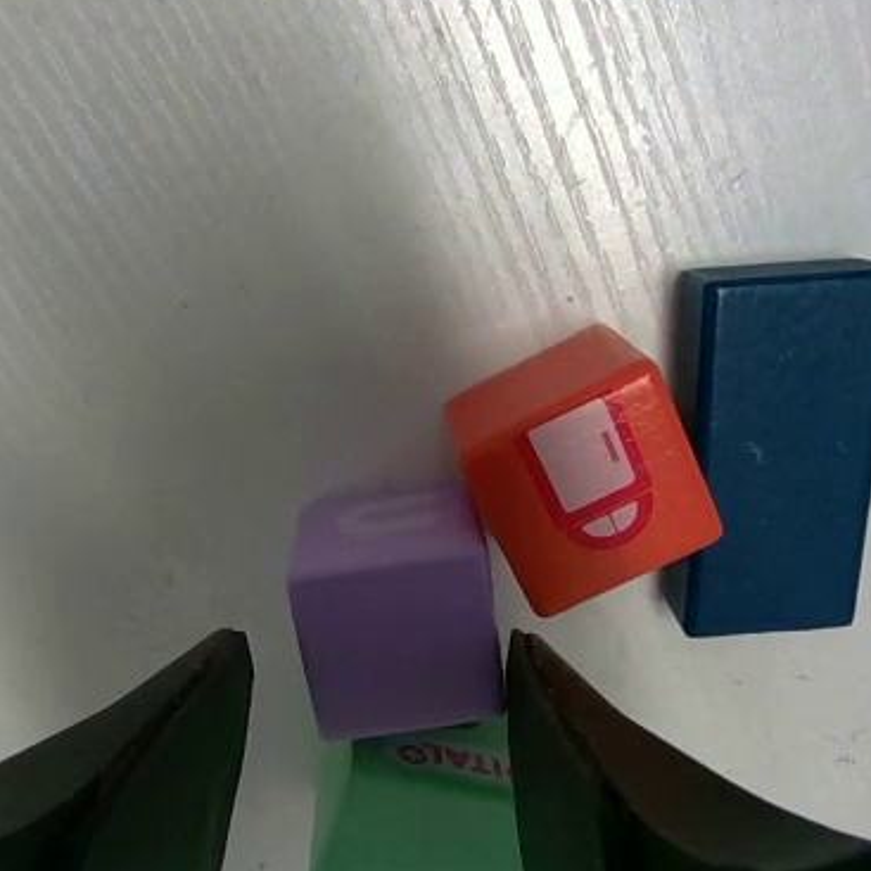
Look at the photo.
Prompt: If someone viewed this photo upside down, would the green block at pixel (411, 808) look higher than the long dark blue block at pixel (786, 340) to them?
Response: yes

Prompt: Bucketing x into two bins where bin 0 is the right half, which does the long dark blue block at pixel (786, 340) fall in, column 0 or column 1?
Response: column 0

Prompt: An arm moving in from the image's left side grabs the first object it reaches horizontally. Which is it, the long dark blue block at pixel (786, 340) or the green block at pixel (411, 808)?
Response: the green block

